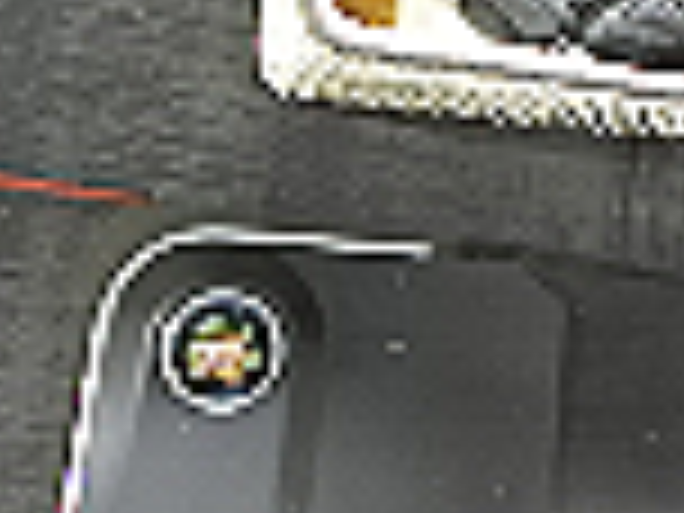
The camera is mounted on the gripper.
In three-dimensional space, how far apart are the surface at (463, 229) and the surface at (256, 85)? 21.0 centimetres
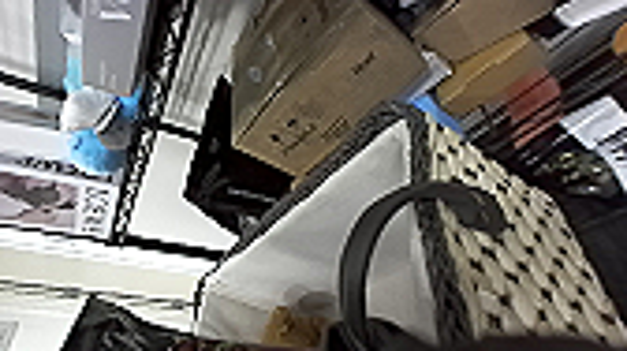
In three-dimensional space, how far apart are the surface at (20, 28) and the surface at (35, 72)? 10.4 centimetres
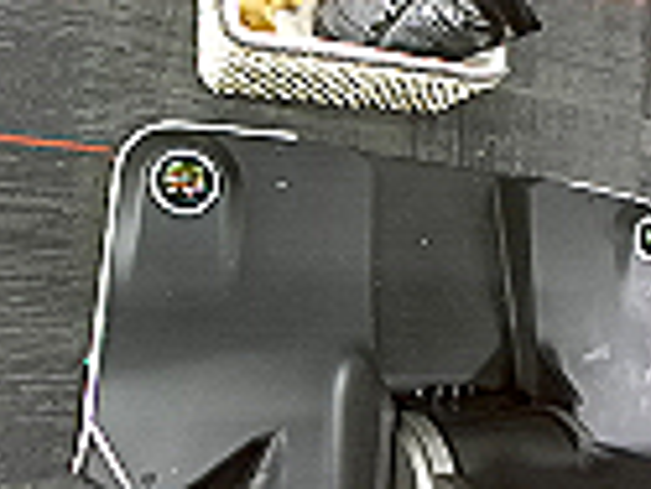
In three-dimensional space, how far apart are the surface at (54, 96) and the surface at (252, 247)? 39.8 centimetres
